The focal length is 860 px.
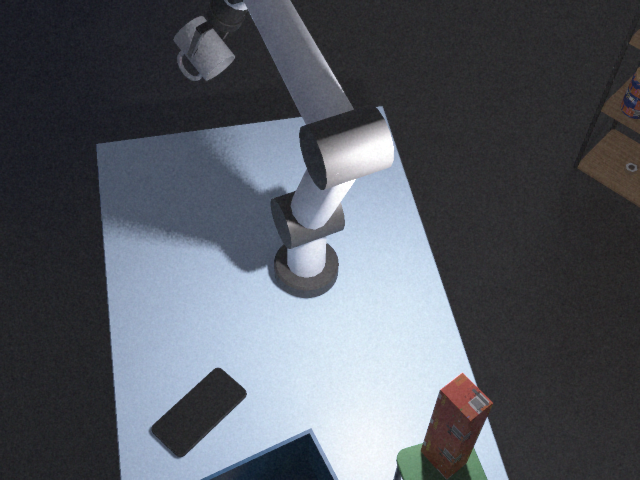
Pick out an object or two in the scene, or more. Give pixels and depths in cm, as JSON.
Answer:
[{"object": "box", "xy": [455, 425], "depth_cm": 99.1}, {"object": "phone", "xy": [198, 412], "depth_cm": 144.6}]

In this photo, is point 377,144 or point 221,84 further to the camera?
point 221,84

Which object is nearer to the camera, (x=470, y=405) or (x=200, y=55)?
(x=470, y=405)

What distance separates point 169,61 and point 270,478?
5.905 feet

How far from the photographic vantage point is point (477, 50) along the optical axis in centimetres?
290.6

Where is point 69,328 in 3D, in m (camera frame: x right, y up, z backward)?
(-0.656, -0.232, -2.250)

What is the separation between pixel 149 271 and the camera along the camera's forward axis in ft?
5.303

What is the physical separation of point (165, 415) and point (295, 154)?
2.052ft

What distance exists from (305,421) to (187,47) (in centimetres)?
80.4

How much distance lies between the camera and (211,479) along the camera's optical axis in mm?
1269

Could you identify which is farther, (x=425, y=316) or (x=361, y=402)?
(x=425, y=316)

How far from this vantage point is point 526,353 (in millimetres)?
2241

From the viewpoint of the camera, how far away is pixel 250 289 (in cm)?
159.9

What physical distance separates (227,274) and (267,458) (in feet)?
1.372

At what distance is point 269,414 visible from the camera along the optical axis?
1.455 metres

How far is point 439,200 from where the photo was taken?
2.528m

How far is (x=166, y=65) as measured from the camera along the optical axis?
2.827 metres

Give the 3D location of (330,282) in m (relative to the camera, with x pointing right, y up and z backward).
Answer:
(0.019, -0.078, -1.579)
